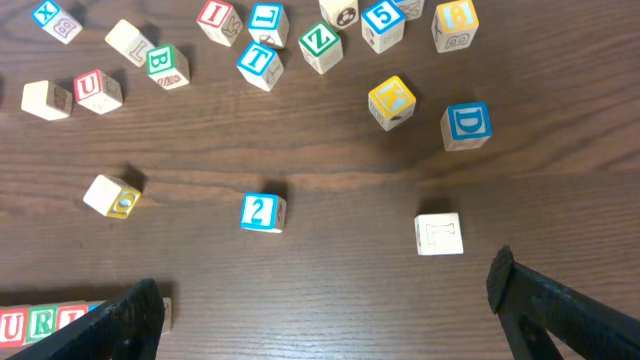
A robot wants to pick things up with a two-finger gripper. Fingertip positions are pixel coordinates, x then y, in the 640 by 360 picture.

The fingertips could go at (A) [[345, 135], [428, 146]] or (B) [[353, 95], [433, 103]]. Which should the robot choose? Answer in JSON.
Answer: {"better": "B", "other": "slips"}

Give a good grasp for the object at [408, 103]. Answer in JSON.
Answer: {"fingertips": [[353, 130], [424, 83]]}

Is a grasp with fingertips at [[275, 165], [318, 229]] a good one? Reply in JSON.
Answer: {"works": false, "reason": "slips"}

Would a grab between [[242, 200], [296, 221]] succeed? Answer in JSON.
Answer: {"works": true}

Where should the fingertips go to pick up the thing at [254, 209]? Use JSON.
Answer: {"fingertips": [[240, 213], [296, 215]]}

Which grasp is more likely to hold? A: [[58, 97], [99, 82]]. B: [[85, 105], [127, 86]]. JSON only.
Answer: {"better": "B", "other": "finger_hits_object"}

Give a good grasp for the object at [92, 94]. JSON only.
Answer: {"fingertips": [[77, 108], [135, 82]]}

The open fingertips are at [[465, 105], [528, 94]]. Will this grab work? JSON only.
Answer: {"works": false, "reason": "finger_hits_object"}

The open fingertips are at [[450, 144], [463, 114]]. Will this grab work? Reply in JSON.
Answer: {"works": false, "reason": "too_narrow"}

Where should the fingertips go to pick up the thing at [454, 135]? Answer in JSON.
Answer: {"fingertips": [[429, 136], [492, 127]]}

